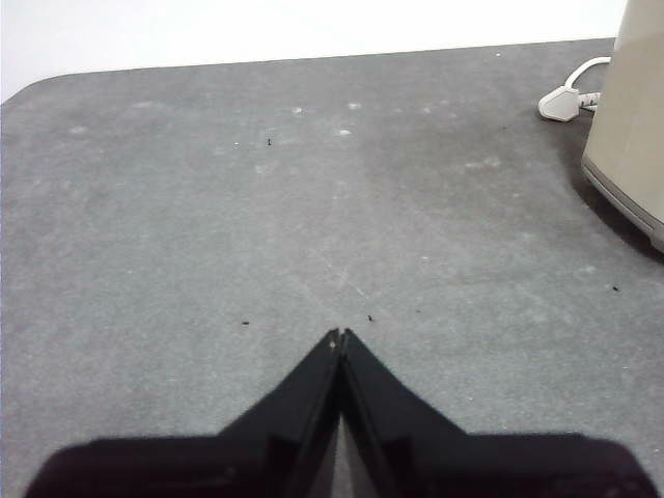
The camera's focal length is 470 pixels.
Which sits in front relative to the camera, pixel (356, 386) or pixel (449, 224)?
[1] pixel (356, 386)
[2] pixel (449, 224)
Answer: 1
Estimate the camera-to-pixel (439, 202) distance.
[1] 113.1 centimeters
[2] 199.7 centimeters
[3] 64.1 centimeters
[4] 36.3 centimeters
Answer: 4
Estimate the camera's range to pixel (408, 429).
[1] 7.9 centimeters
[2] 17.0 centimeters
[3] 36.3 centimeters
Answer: 1
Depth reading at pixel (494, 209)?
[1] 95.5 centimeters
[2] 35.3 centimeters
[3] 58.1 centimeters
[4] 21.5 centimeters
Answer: 2
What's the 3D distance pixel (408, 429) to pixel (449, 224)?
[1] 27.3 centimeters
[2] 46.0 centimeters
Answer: 1
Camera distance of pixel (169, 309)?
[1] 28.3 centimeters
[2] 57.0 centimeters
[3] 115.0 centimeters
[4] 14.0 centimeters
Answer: 1
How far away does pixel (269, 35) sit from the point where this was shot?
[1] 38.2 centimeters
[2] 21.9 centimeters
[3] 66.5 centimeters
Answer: 3
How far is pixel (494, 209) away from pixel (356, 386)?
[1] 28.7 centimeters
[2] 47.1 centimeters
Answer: 1
